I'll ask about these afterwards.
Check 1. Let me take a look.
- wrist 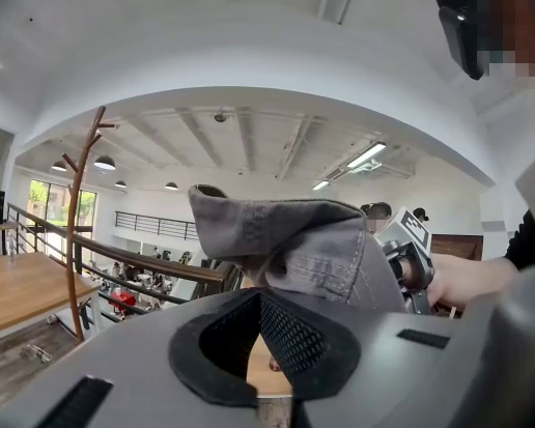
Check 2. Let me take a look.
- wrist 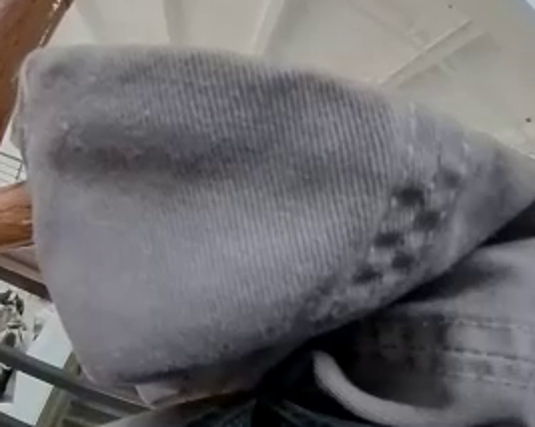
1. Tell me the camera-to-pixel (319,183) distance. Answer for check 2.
8.5 cm
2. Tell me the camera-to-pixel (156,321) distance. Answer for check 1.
5.7 cm
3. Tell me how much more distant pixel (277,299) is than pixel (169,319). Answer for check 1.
2.8 cm
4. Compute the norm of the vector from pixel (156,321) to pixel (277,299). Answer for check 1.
6.7 cm
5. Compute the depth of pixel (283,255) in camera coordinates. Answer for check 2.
8.4 cm
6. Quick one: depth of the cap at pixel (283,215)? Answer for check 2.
8.5 cm
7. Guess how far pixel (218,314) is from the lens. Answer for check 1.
6.9 cm
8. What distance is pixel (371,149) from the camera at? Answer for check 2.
8.3 cm
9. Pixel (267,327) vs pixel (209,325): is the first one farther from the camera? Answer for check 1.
yes
